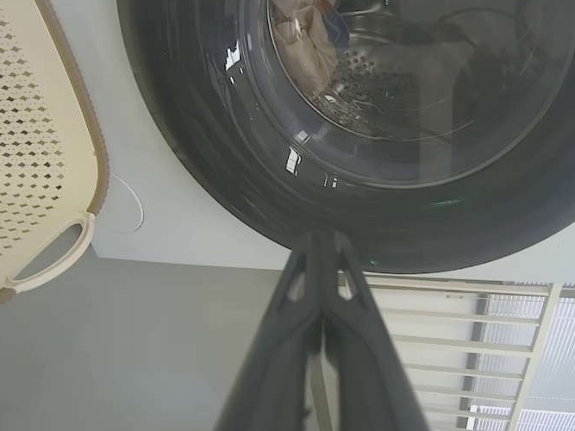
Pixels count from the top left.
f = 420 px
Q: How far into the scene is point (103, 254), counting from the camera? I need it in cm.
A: 62.0 centimetres
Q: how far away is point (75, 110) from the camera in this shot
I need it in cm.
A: 44.1 centimetres
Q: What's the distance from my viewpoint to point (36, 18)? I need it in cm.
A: 38.6 centimetres
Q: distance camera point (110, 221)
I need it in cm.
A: 57.1 centimetres
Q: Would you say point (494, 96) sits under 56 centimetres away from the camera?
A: yes
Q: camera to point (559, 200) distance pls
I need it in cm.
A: 35.6 centimetres
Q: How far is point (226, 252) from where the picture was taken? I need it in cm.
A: 55.9 centimetres
